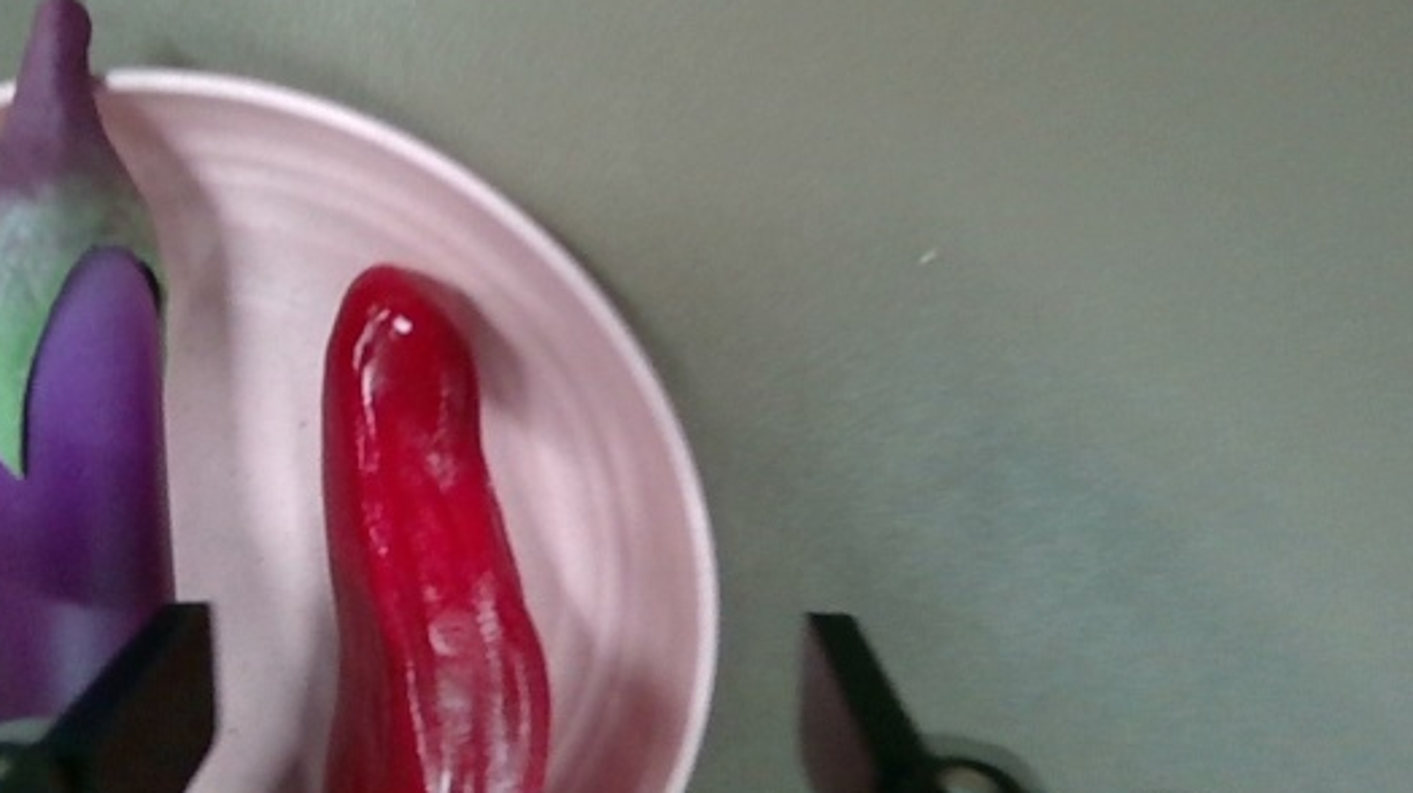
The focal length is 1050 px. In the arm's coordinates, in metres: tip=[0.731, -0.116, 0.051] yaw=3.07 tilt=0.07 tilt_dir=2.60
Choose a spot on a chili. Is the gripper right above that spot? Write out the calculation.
Chili: at (427, 608)
Spot straight below the gripper: (509, 635)
Gap right in the picture: about -0.013 m
Gap up in the picture: about 0.006 m
Picture right, in the arm's axes = (cos(yaw), sin(yaw)) = (cos(3.07), sin(3.07)) = (-0.997, 0.072)
Picture up, in the arm's axes = (-sin(yaw), cos(yaw)) = (-0.072, -0.997)
Move = gap right * picture right + gap up * picture up = -0.013 * (-0.997, 0.072) + 0.006 * (-0.072, -0.997) = (0.013, -0.007) m
New position = tip + move = (0.731, -0.116) + (0.013, -0.007) = (0.744, -0.123) m
Distance to move = sqrt(0.013^2 + (-0.007)^2) = 0.015 m
Lined up (within 0.02 m)? 0.015 < 0.02, so yes
